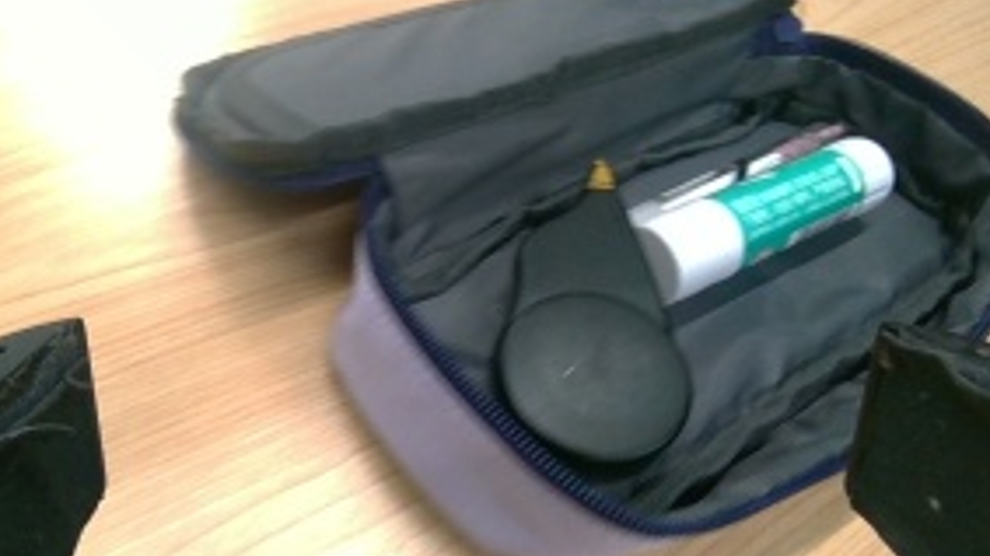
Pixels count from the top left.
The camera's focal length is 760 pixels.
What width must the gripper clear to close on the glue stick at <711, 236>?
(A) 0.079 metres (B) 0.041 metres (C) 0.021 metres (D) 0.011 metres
C
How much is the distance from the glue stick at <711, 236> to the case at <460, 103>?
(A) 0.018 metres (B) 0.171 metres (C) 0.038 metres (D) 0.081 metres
D
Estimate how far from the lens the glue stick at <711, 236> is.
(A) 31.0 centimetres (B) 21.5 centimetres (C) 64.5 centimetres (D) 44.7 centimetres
B
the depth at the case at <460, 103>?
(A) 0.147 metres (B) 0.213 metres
B
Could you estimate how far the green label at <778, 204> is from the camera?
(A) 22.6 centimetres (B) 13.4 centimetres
A
